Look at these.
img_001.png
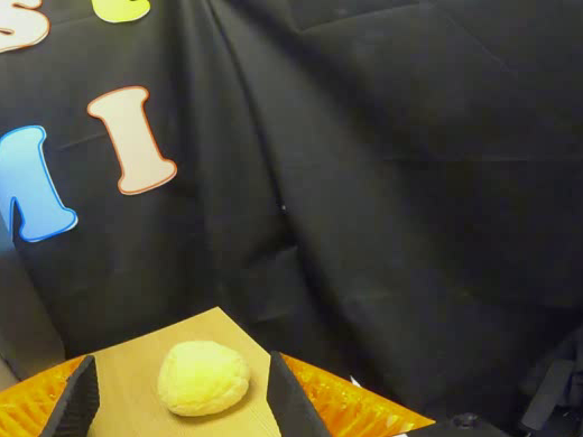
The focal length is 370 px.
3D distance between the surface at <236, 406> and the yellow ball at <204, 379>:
11.0 centimeters
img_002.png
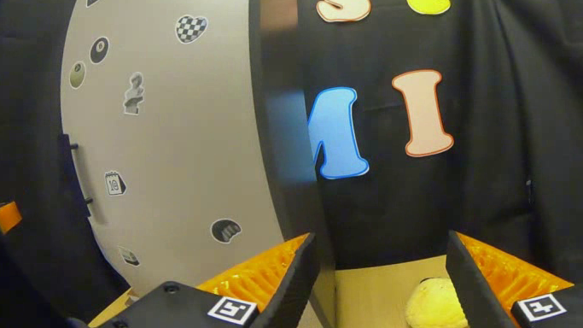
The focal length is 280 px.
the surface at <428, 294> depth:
48.7 centimeters
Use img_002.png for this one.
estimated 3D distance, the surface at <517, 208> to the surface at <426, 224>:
31.5 centimeters
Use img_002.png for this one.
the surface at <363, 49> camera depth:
77.7 centimeters
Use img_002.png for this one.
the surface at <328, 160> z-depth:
83.3 centimeters
